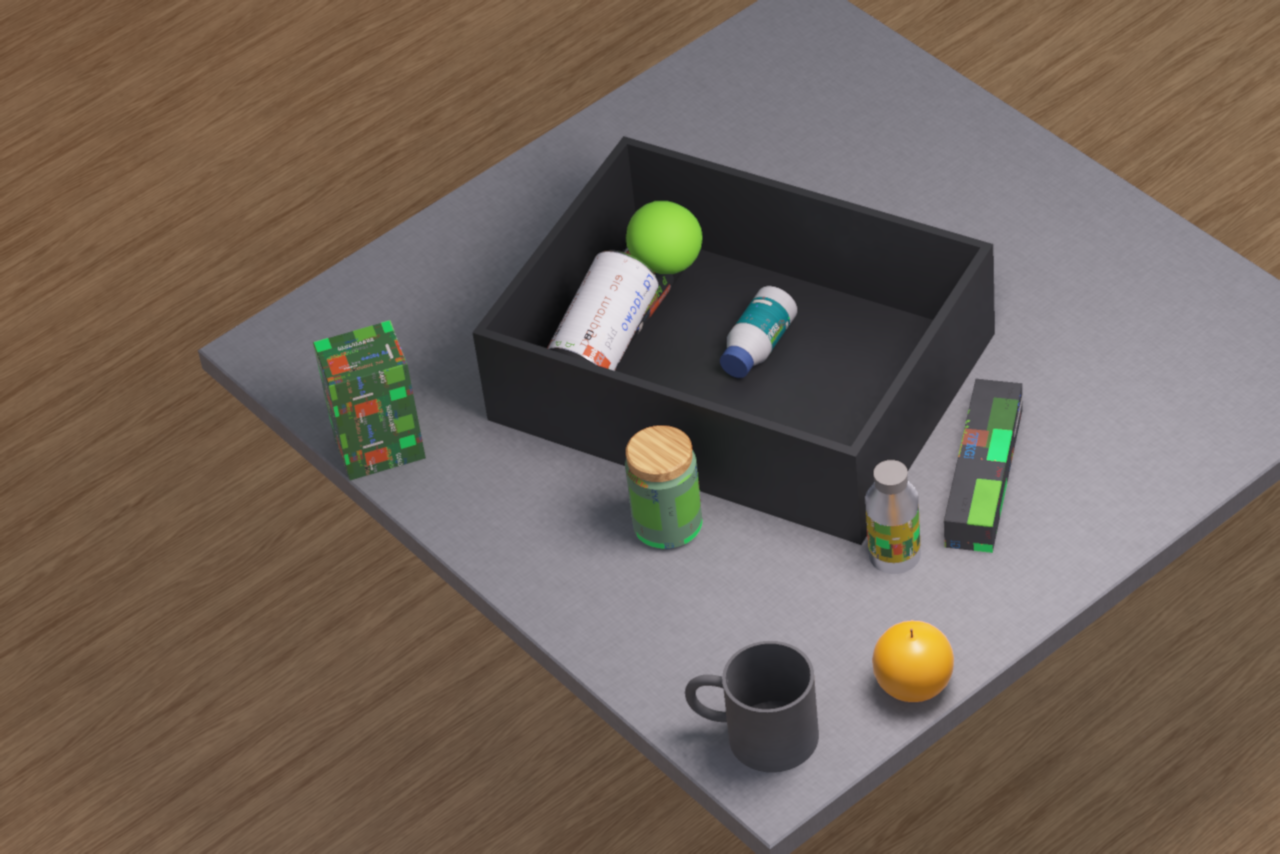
Compute the depth of the box at (x=983, y=466) in camera coordinates.
(a) 43.6 ft
(b) 21.2 ft
(c) 10.3 ft
(d) 5.0 ft
=> (c) 10.3 ft
Estimate the distance from the camera to the bottle at (x=893, y=520).
(a) 2.1 ft
(b) 10.0 ft
(c) 4.6 ft
(d) 22.0 ft
=> (b) 10.0 ft
I'd like the distance from the camera to the point at (x=1210, y=524).
(a) 6.7 ft
(b) 10.3 ft
=> (b) 10.3 ft
Now determine: the point at (x=79, y=247) or the can at (x=606, y=310), which is farther from the camera?
(a) the point at (x=79, y=247)
(b) the can at (x=606, y=310)
=> (a) the point at (x=79, y=247)
Is the distance from the camera to the point at (x=752, y=313) greater than the distance to the point at (x=503, y=153)?
(a) No
(b) Yes
=> (a) No
I want to know how far the point at (x=104, y=53) is from the camera.
(a) 15.4 ft
(b) 4.2 ft
(c) 2.2 ft
(d) 8.1 ft
=> (a) 15.4 ft
